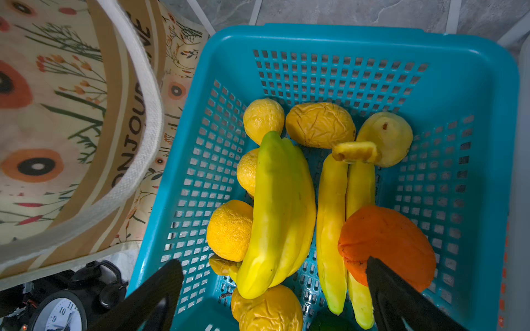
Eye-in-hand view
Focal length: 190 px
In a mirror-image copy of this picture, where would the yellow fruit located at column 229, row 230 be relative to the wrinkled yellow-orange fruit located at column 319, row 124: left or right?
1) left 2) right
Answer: 2
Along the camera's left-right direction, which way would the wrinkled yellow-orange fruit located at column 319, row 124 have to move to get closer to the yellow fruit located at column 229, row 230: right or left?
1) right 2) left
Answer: 2
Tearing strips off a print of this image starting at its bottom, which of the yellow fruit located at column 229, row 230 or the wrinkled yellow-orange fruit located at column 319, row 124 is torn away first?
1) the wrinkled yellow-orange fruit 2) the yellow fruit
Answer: 2
